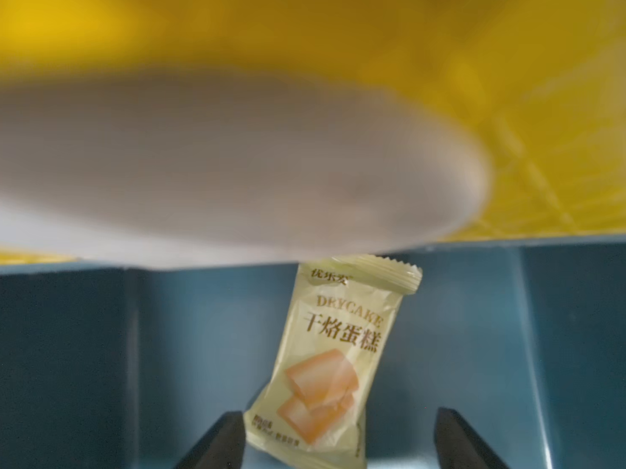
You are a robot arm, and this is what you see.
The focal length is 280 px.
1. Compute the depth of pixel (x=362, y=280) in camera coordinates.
5.2in, roughly.
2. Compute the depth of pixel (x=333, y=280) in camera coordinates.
5.3in, roughly.
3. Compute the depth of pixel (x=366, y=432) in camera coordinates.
5.2in, roughly.
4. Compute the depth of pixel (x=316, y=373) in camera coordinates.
5.0in, roughly.
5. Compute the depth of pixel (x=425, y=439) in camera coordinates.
5.1in, roughly.
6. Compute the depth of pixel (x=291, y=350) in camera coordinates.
5.2in, roughly.
